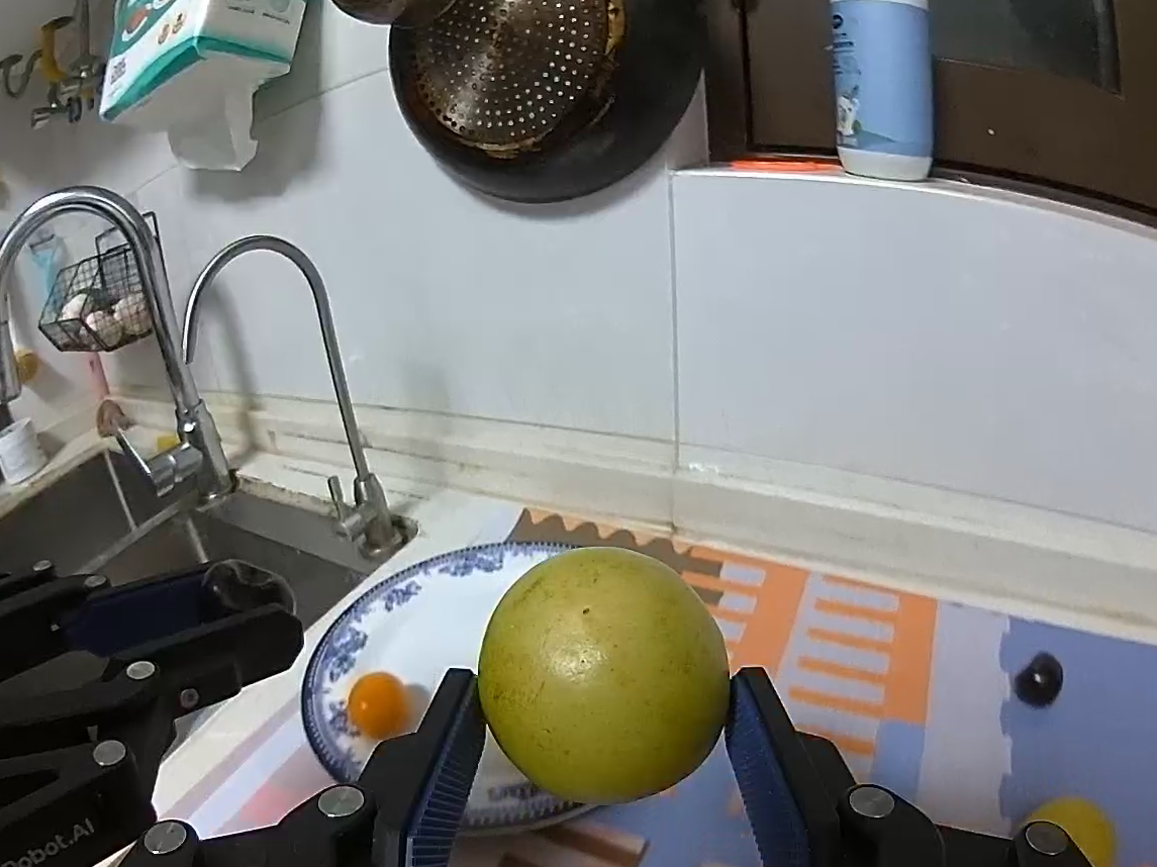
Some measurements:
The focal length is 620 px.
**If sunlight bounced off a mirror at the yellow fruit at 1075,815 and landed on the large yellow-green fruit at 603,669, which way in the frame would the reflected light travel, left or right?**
left

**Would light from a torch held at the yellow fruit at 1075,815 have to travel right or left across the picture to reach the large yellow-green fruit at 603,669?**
left

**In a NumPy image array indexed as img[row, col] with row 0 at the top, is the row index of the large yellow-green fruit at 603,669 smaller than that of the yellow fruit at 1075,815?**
yes

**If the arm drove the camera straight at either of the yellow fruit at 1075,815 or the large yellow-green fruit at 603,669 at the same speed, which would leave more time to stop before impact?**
the yellow fruit

